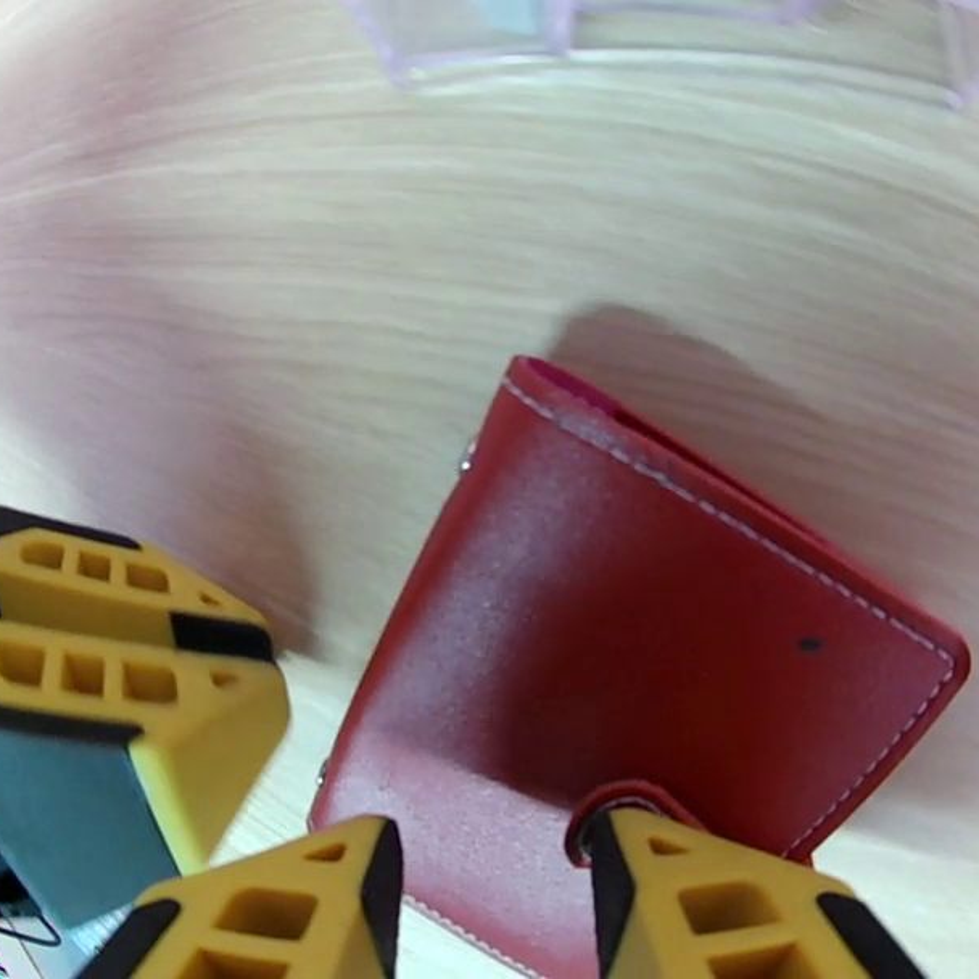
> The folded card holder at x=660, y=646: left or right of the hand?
right
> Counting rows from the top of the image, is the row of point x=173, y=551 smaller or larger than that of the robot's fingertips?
smaller
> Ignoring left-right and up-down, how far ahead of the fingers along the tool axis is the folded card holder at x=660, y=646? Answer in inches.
0.4in
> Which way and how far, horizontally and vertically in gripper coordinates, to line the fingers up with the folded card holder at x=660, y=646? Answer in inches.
0.8in right, 1.2in up
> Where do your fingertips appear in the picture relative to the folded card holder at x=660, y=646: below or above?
below
